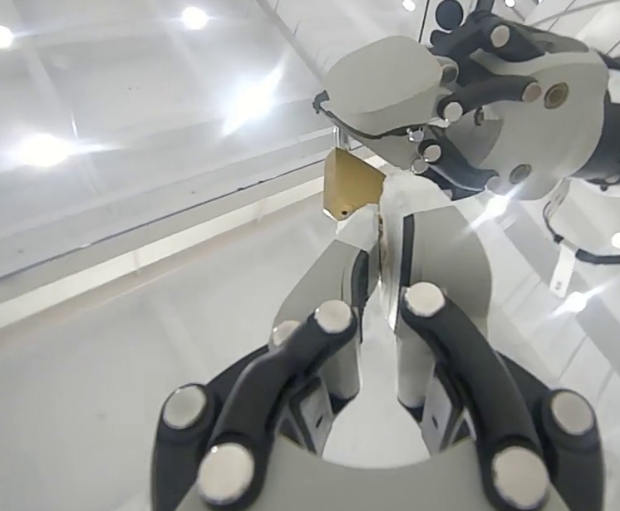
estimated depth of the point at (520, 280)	157.0 inches
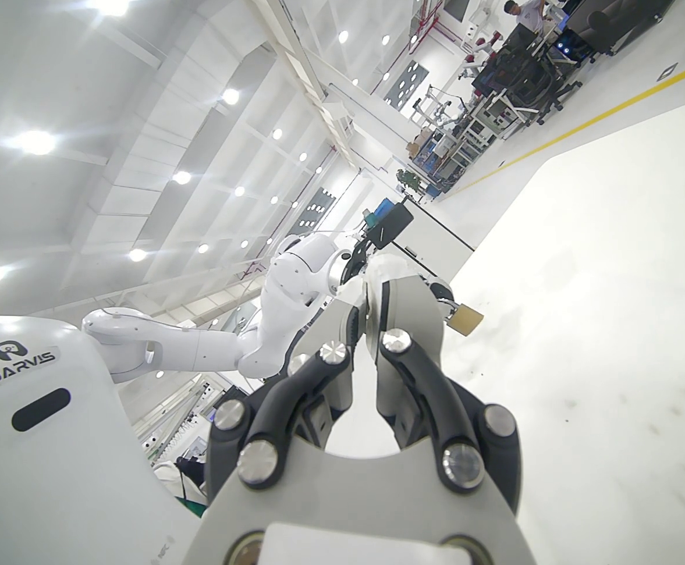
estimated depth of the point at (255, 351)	23.8 inches
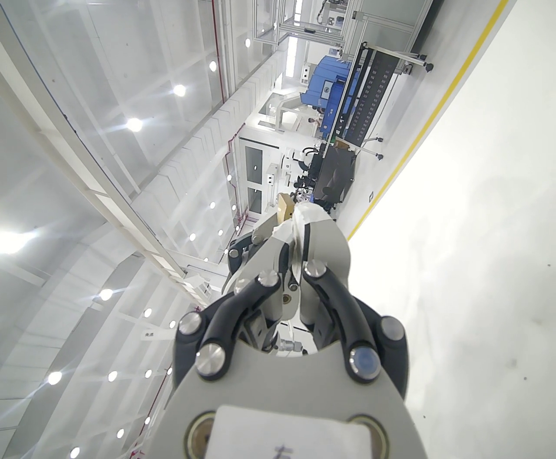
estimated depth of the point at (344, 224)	149.9 inches
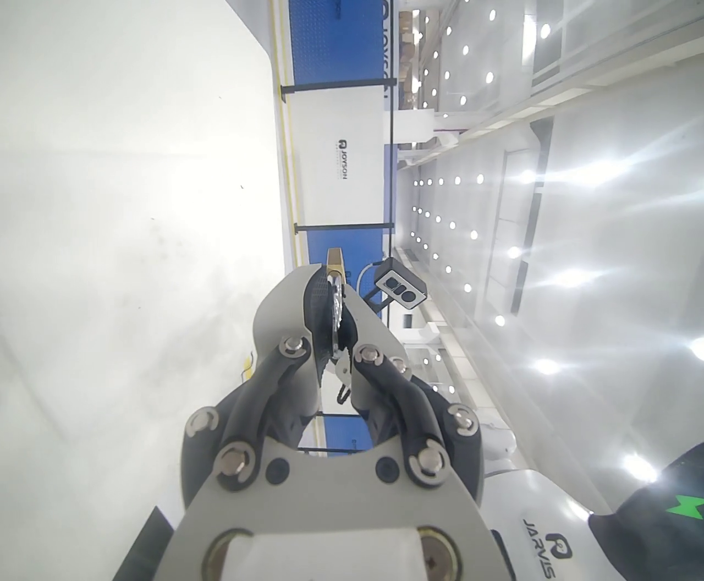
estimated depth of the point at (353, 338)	4.1 inches
